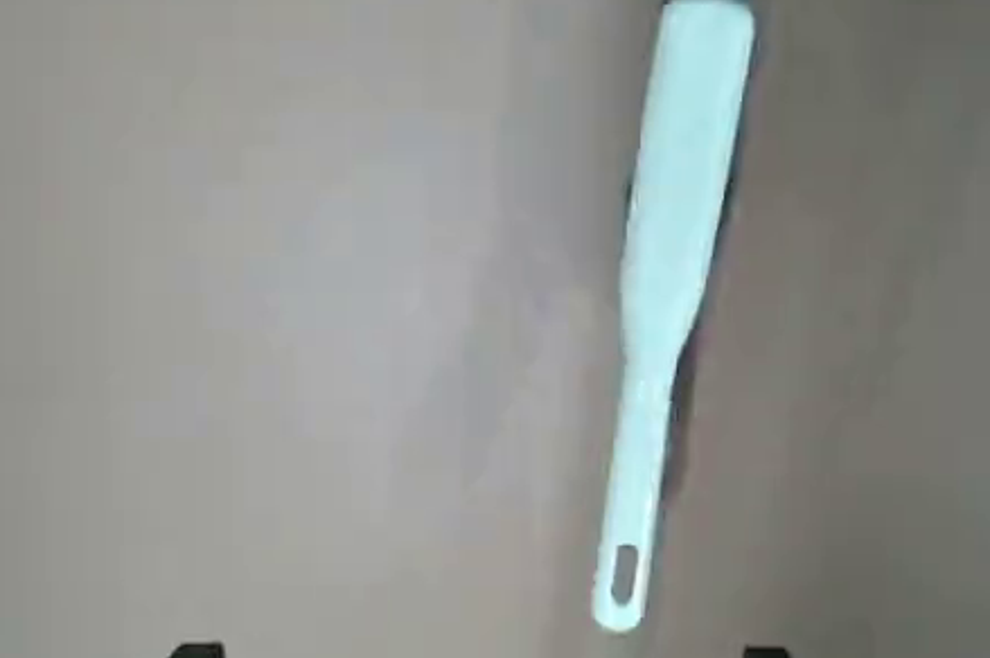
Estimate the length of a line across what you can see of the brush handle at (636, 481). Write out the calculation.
Actual size ≈ 12.1 cm
Edges: (615, 629), (652, 370)
Size in pixels = √((652 - 615)² + (629 - 370)²) = 262 px
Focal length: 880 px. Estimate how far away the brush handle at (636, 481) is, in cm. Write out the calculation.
Depth = focal length × actual size / size in pixels = 880 × 12.1 / 262 = 40.6 cm
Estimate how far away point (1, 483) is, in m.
0.502
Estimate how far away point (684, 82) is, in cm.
36.4
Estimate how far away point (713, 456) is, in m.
0.467
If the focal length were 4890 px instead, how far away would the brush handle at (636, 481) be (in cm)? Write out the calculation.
Depth = focal length × actual size / size in pixels = 4890 × 12.1 / 262 = 225.8 cm
